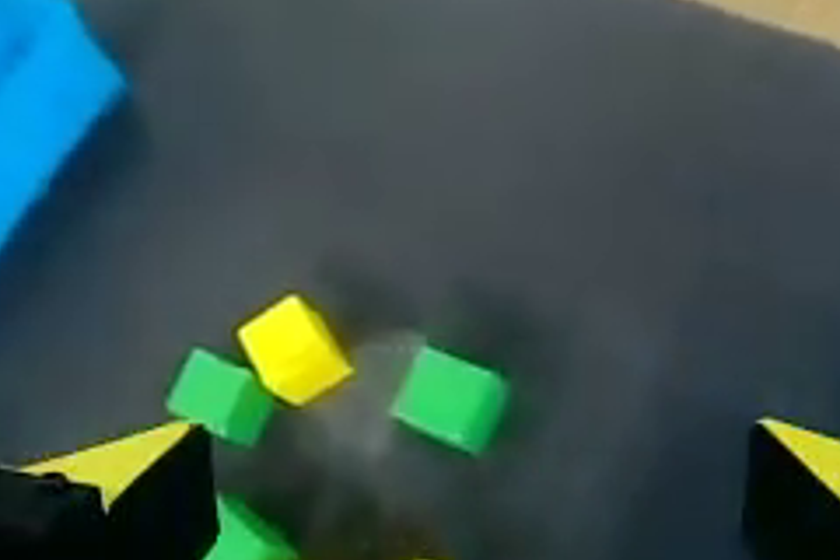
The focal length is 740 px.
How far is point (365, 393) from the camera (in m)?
0.300
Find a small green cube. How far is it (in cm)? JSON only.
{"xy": [253, 551], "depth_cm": 24.1}
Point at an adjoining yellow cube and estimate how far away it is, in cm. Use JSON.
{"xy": [292, 348], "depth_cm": 28.6}
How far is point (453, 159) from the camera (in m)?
0.356
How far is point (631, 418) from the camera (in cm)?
27.6
